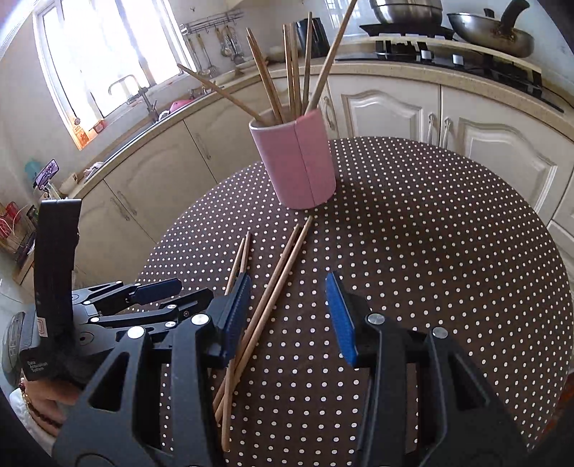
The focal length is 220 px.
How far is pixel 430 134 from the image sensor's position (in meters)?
0.472

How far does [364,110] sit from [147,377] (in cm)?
75.7

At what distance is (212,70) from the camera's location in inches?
45.27

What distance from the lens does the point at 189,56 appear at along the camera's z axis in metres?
1.023

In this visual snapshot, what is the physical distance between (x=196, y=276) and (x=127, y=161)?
0.766m

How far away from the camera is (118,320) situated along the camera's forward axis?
100 millimetres

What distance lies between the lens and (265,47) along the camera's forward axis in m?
1.255

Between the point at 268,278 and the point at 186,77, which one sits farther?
the point at 186,77

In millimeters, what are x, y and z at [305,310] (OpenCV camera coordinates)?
(14, 76, 177)

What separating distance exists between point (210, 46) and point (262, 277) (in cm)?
155.5

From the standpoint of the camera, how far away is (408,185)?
241mm

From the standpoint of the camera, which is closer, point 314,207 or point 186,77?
point 314,207

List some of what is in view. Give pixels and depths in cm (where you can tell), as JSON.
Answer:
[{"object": "brown polka-dot cloth", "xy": [430, 251], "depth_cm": 17.6}, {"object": "sink", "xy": [124, 143]}, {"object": "pink cup", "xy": [297, 165], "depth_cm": 22.1}, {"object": "pan", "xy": [492, 32]}]

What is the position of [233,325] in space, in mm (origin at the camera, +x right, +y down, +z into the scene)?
(-22, 42, 80)

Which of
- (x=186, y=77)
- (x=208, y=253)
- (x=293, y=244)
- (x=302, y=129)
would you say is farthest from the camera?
(x=186, y=77)

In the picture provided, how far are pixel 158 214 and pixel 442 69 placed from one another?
115.3 centimetres

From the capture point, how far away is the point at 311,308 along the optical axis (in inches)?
6.96

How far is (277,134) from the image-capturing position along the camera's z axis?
0.198m
